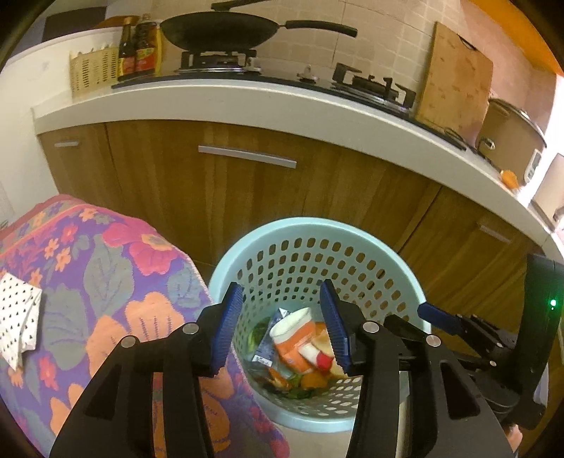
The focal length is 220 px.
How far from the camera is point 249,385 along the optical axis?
140 millimetres

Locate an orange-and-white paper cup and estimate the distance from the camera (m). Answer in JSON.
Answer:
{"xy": [294, 333], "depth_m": 0.340}

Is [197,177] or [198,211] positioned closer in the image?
[197,177]

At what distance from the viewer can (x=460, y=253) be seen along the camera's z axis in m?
0.34

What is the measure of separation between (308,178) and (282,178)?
0.04 metres

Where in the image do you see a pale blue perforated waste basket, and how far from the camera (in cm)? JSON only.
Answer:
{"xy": [317, 229], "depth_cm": 31.1}

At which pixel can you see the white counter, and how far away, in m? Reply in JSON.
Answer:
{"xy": [282, 102], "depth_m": 0.222}

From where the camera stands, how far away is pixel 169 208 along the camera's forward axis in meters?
0.39

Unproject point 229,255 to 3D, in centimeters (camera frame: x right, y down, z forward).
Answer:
(-6.1, 2.7, 24.5)

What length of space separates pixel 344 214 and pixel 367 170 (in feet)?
0.28

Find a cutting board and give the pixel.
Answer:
[452, 73]

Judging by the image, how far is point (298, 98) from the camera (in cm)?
21.5

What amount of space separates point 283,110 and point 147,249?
21.2 cm

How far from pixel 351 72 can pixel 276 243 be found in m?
0.47

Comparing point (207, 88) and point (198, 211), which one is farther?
point (198, 211)

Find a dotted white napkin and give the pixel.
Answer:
[17,317]

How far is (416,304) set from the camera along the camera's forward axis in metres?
0.24

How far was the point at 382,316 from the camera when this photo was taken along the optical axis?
0.968 feet

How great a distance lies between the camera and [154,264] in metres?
0.16

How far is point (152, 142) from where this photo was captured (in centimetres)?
29.1

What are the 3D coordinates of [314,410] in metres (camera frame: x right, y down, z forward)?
(0.037, 0.202, 0.184)

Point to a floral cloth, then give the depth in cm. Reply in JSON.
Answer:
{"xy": [105, 282], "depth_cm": 13.0}

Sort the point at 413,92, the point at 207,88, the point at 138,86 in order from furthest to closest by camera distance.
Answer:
1. the point at 413,92
2. the point at 138,86
3. the point at 207,88
